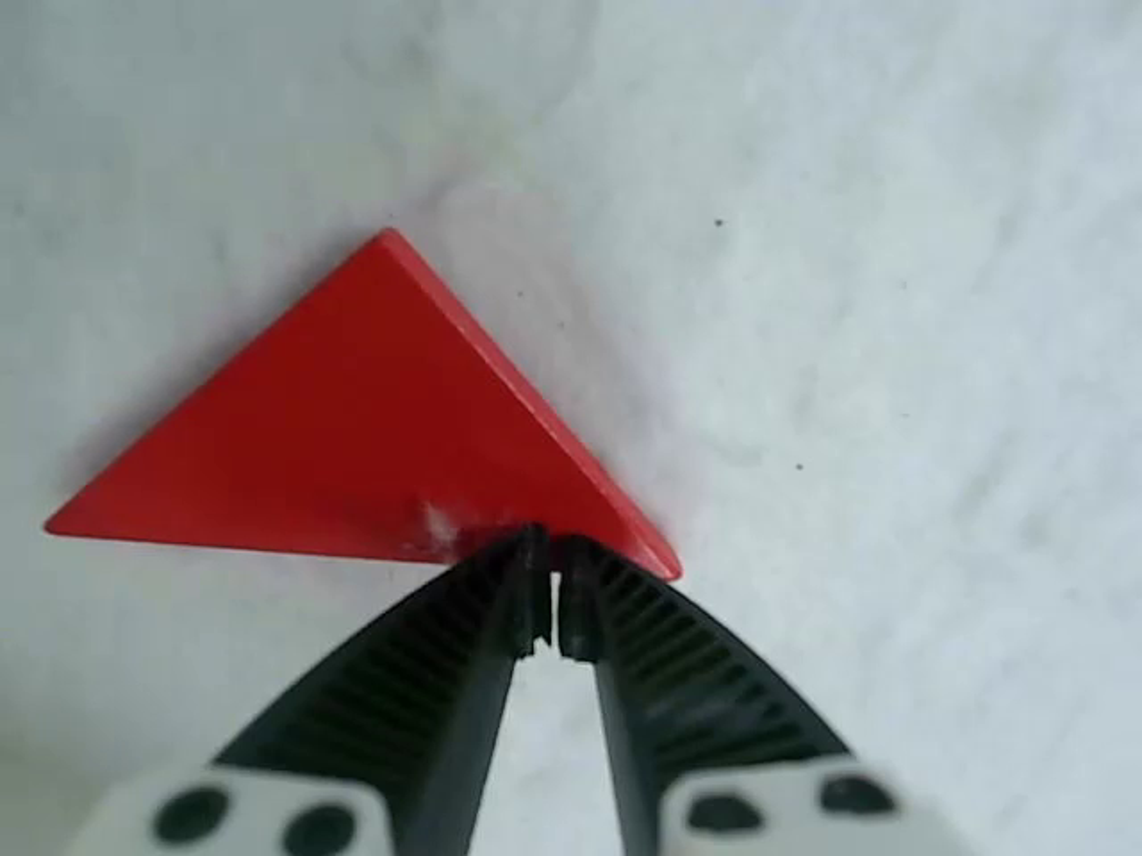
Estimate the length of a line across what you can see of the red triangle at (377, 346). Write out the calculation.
Physical span ≈ 4.8 cm
Opposite edges: (362, 556), (386, 231)
Apparent span = √((386 − 362)² + (556 − 231)²) = 326 px
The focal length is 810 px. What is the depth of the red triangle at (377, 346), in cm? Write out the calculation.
Depth = focal length × physical span / apparent span = 810 × 4.8 / 326 = 11.9 cm
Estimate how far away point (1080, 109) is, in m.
0.113
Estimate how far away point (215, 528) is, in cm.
11.9
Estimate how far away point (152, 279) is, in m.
0.115
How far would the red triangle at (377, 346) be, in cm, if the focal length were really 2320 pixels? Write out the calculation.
Depth = focal length × physical span / apparent span = 2320 × 4.8 / 326 = 34.2 cm
